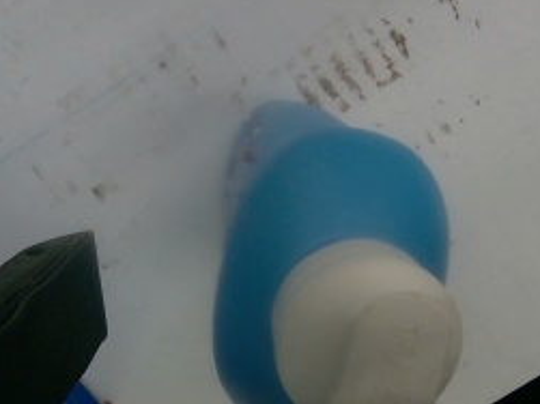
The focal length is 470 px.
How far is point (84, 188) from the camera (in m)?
0.250
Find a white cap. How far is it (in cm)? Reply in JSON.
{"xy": [366, 316], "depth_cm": 6.8}
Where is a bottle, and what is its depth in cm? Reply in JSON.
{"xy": [336, 329], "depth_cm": 7.1}
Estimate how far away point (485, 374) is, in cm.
30.9
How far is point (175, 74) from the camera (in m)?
0.241
